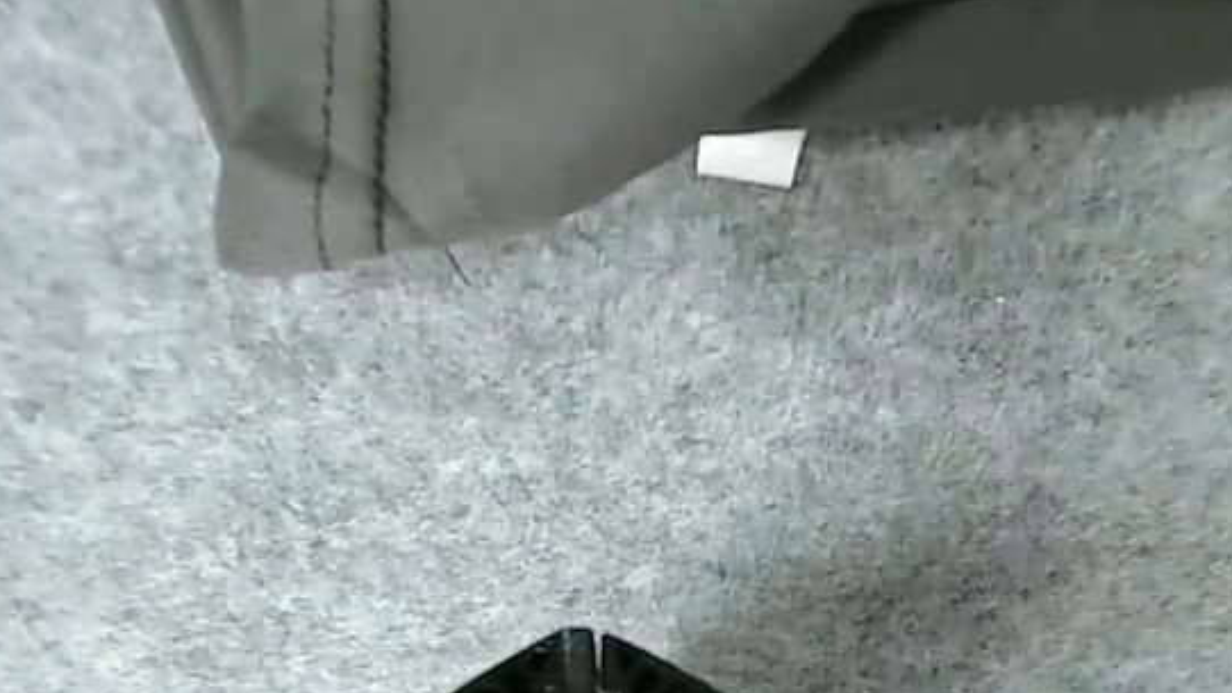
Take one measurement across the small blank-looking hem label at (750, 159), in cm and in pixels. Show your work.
True size ≈ 1.5 cm
Opposite edges: (696, 159), (801, 159)
Size in the image = 801 - 696 = 105 px
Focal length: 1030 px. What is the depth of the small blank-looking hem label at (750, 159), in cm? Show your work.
Distance from the camera = focal length × true size / size in the image = 1030 × 1.5 / 105 = 14.7 cm
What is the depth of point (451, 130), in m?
0.12
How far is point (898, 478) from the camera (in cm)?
18.6
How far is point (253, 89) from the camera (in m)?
0.12
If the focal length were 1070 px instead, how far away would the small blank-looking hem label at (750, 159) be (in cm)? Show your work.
Distance from the camera = focal length × true size / size in the image = 1070 × 1.5 / 105 = 15.3 cm
